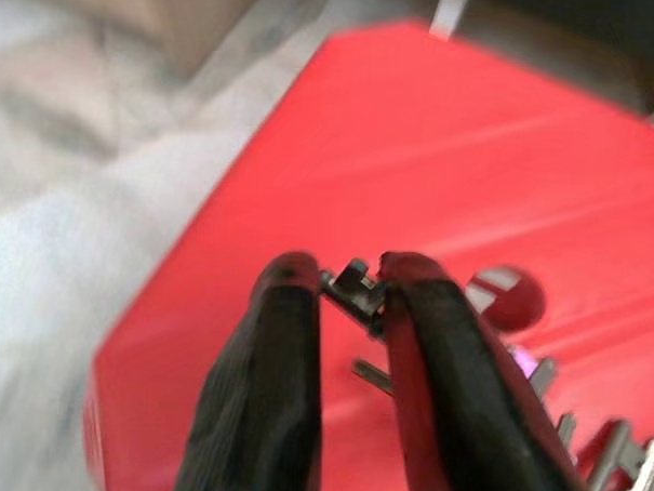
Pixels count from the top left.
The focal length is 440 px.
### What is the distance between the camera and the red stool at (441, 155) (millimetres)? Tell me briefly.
Somewhere near 203 mm.

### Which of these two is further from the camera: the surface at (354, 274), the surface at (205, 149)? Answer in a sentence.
The surface at (205, 149) is further.

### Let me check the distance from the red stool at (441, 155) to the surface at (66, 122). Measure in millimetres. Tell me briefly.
~727 mm

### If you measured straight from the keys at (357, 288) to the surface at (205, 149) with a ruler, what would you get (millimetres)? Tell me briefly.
About 662 mm.

